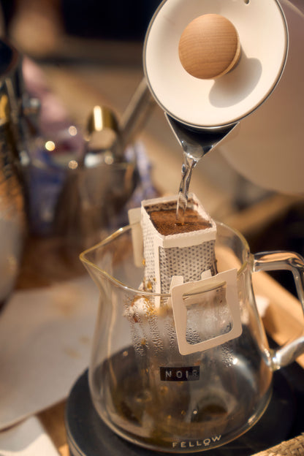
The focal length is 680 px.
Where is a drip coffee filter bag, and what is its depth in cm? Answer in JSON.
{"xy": [181, 275], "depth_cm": 44.1}
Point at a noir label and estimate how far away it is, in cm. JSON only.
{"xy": [180, 374], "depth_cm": 45.4}
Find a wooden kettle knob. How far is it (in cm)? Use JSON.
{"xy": [209, 47], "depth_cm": 39.9}
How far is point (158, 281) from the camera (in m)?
0.448
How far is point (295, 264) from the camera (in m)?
0.470
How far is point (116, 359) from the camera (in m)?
0.505
